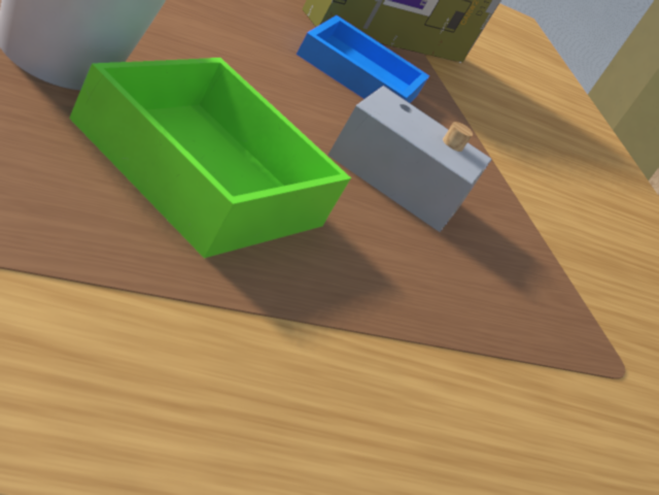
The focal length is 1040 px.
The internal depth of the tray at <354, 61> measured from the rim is 0.5 inches.
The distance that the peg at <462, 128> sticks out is 0.4 inches.
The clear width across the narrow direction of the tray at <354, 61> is 1.9 inches.
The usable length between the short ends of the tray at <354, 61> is 2.6 inches.
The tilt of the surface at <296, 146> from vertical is 0 degrees.
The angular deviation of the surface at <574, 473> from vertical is 90 degrees.
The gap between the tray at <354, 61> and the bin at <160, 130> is 5.2 inches.
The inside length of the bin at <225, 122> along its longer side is 3.6 inches.
